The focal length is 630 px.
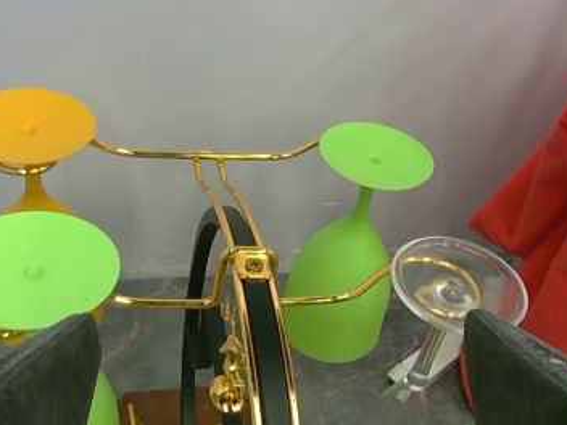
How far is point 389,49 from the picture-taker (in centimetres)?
54.4

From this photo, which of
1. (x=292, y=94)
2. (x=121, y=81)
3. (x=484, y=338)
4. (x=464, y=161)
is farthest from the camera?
(x=464, y=161)

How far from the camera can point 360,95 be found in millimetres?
567

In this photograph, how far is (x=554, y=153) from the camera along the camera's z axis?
16.52 inches

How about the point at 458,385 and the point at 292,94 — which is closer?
the point at 292,94

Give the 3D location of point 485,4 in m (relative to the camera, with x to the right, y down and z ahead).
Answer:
(0.171, -0.176, 0.536)

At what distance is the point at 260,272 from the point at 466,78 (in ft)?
1.27

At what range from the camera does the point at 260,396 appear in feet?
0.78

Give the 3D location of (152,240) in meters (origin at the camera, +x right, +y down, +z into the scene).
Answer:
(-0.131, 0.029, 0.630)

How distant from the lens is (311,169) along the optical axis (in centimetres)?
61.0

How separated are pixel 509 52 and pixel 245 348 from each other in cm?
43.9

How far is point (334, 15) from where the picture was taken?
515mm

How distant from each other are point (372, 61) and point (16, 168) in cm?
31.9

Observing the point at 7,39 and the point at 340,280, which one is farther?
the point at 7,39

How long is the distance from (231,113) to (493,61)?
24.3cm

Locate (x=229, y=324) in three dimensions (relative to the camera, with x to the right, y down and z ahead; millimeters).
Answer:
(-26, 54, 303)

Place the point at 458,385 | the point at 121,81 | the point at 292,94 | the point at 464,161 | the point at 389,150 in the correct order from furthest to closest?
the point at 464,161 > the point at 458,385 > the point at 292,94 > the point at 121,81 > the point at 389,150

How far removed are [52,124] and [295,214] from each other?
314mm

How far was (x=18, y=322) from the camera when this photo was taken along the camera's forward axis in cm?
24.4

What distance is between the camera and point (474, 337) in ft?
0.46

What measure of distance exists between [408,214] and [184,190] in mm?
243

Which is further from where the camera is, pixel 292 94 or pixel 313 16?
pixel 292 94

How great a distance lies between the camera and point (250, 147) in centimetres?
58.0
